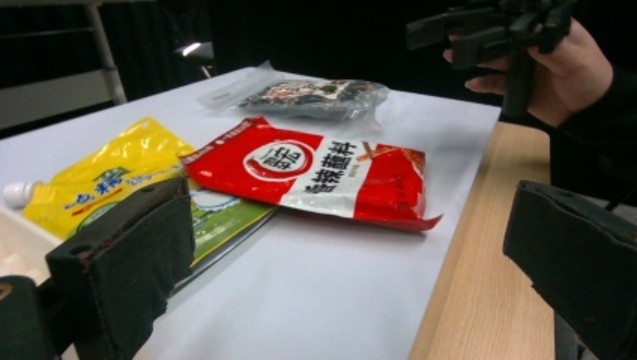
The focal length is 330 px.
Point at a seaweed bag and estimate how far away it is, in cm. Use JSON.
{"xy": [355, 179], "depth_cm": 29.0}
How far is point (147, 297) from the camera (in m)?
0.068
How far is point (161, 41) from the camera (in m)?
2.212
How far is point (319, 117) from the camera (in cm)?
45.3
